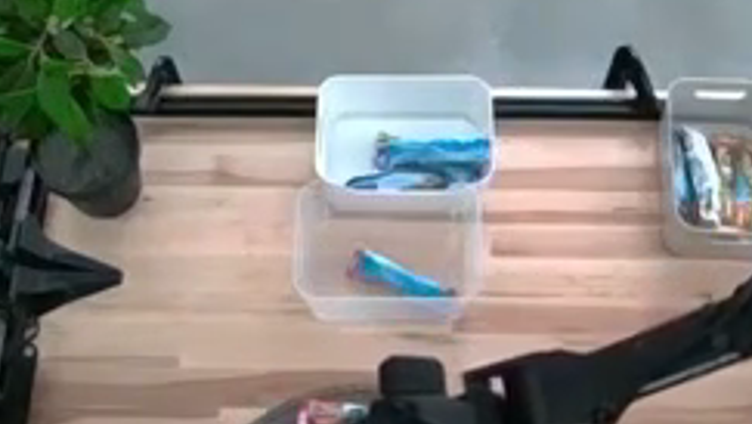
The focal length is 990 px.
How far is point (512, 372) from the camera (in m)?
0.77
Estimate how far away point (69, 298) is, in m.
0.73
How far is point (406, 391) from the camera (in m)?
0.90
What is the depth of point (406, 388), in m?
0.90
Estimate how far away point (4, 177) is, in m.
0.72
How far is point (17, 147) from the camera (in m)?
0.73
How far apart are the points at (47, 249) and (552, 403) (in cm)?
39.0
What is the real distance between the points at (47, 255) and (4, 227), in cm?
3.8
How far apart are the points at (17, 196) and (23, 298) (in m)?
0.09
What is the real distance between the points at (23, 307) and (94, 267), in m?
0.06
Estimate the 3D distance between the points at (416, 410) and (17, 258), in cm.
31.5
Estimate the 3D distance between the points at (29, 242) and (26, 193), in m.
0.06
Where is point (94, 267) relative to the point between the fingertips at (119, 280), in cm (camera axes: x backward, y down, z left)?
0.7, -0.9, 1.6
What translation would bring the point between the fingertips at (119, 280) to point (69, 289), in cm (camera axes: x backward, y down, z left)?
1.8, 0.6, 3.1
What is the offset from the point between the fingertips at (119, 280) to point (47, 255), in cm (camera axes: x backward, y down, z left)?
1.5, -1.8, 4.8
